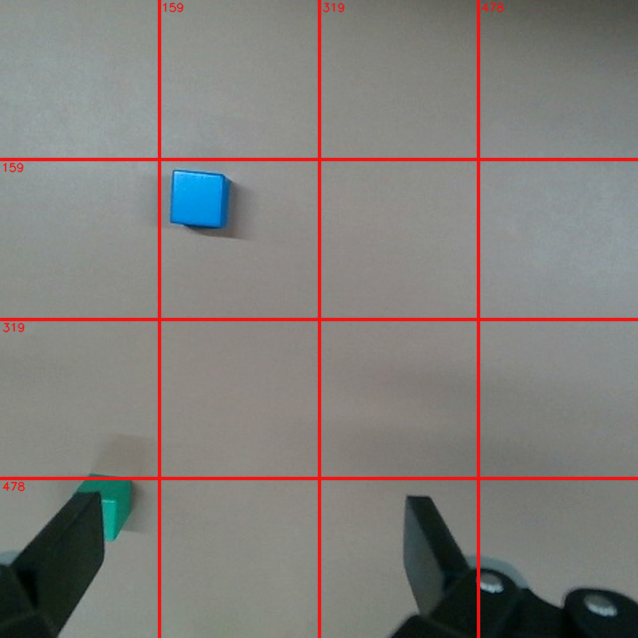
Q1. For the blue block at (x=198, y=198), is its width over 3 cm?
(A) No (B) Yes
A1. B

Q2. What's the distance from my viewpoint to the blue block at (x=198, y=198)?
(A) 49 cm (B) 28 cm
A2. A

